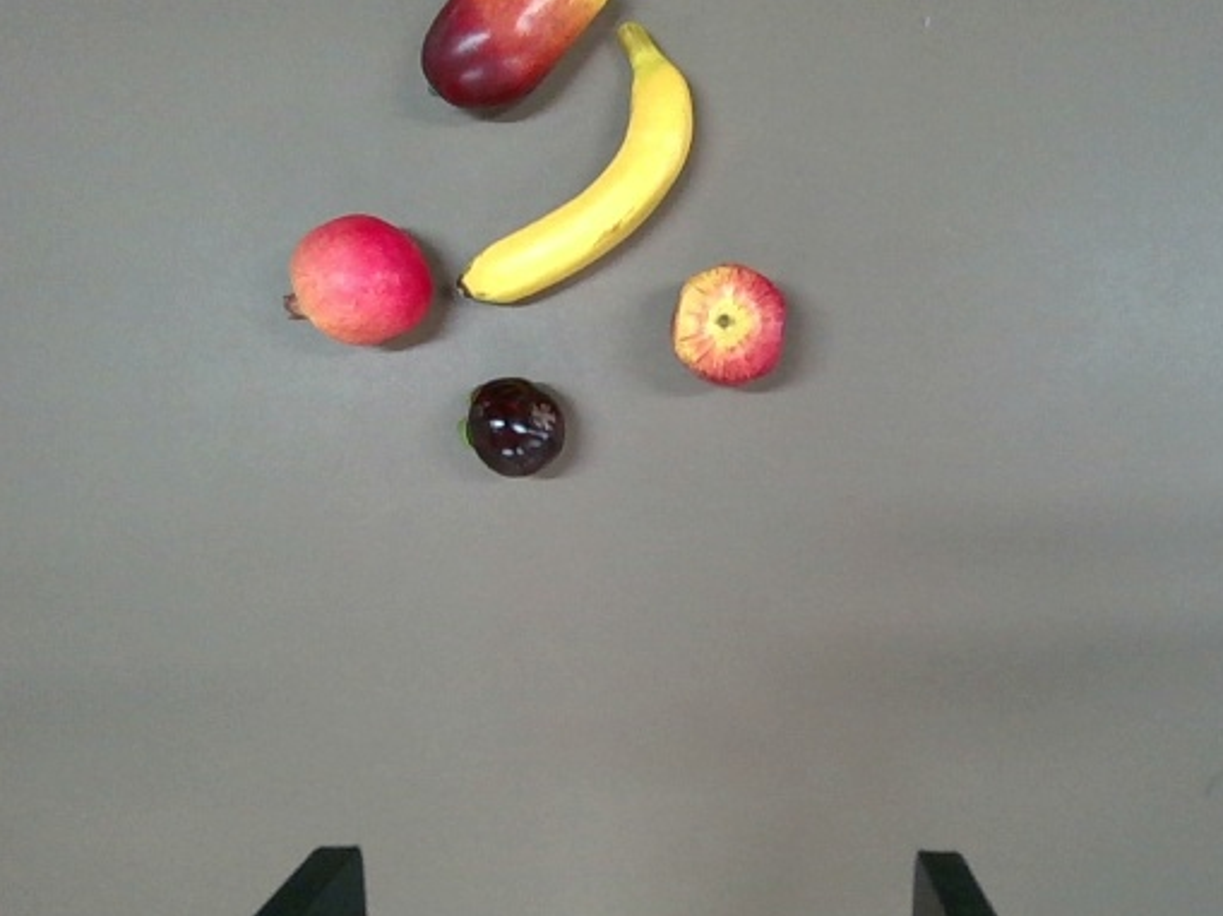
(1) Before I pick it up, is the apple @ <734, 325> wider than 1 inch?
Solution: Yes
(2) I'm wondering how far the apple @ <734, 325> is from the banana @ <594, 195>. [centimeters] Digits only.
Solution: 11.6
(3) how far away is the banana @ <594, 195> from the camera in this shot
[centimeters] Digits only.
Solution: 54.9
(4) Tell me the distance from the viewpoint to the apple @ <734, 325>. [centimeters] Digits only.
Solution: 53.4
